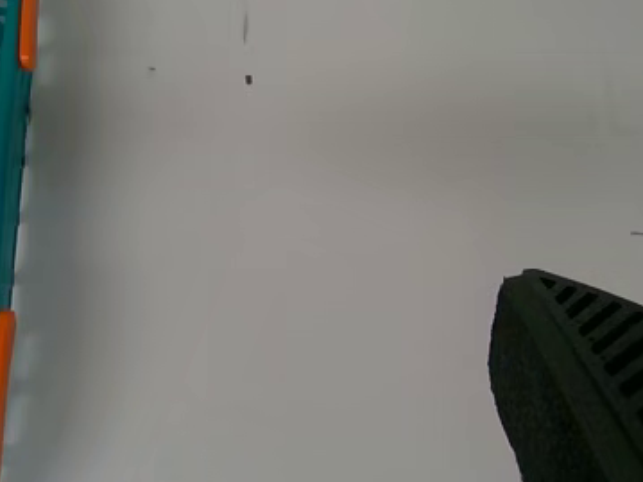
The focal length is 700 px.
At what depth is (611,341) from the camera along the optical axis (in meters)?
0.096

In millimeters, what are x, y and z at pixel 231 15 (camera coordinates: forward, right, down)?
(428, -56, -140)

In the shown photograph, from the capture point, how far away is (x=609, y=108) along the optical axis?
44.4 cm

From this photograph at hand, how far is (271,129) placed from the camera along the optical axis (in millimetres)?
411

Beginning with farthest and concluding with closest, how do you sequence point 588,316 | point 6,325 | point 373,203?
1. point 373,203
2. point 6,325
3. point 588,316

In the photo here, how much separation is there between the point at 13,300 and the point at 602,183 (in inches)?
13.67

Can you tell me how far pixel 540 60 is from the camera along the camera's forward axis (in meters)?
0.447

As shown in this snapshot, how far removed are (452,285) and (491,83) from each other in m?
0.133

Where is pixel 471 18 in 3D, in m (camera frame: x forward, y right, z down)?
(0.448, 0.096, -0.142)

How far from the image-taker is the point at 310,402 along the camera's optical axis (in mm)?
373

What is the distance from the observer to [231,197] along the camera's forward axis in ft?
1.303

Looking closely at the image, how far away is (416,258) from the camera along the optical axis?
401mm

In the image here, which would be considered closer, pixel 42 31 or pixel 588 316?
pixel 588 316

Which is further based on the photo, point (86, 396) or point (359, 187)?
point (359, 187)

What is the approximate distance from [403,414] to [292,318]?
0.078 m

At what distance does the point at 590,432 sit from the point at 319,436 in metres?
0.300

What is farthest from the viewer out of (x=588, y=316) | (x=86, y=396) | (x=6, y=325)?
(x=86, y=396)

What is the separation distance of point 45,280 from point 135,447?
101 millimetres

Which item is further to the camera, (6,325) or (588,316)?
(6,325)

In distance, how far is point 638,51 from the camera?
45.8 centimetres

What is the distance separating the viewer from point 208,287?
382mm

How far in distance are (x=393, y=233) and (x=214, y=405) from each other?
13.8 centimetres

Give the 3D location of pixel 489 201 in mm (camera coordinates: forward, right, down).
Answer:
(416, 99, -23)
